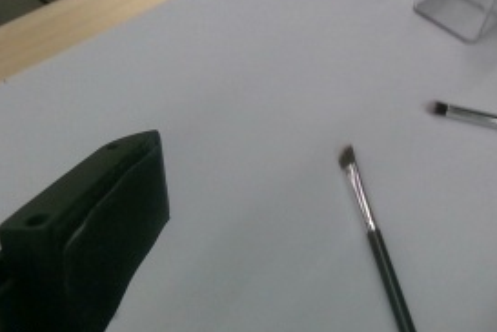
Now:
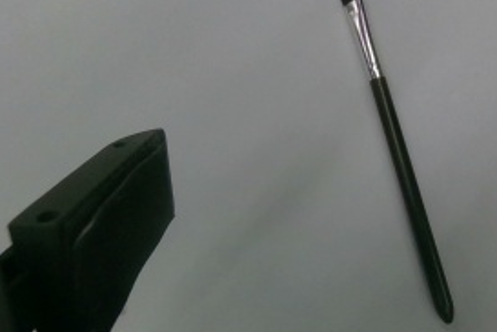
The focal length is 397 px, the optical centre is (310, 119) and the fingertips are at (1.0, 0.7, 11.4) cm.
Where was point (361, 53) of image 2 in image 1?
[358, 209]
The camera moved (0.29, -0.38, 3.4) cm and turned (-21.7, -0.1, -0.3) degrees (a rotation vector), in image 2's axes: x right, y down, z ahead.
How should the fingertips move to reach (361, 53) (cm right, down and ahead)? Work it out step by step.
In image 1: (358, 209)
Lens distortion: small
Corrected for the turn = (358, 209) rotated by (21.7, 0.1, 0.3) degrees = (358, 57)
Parallax in y = 57 - 53 = 4 px, too small to triangulate
Depth ~ 18.4 cm
Right of the camera = (x - centre x) * depth / focal length = (361 - 310) * 18.4 / 397 = 2.4 cm
Down from the camera = (y - centre y) * depth / focal length = (53 - 119) * 18.4 / 397 = -3.1 cm
Offset = (right, down, depth) - fingertips = (2.4, -3.1, 18.4) - (1.0, 0.7, 11.4) = (1.4, -3.8, 7.0) cm
Would the fingertips close on that exact spot? no
